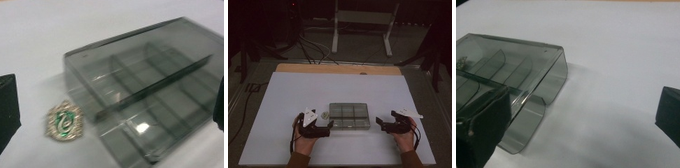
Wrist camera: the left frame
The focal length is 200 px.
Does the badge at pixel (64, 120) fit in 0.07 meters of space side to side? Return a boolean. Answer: true
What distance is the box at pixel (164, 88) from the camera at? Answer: roughly 0.230 meters
